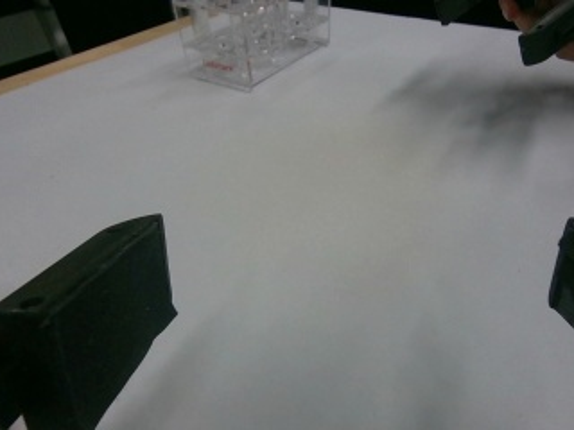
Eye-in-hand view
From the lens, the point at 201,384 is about 16cm away.
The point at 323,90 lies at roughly 37cm from the camera.
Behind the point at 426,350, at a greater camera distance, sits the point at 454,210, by 7cm.
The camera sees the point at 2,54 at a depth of 156cm.
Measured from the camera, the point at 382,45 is 46cm away.
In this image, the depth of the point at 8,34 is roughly 155cm.
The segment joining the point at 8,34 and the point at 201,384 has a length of 186cm.
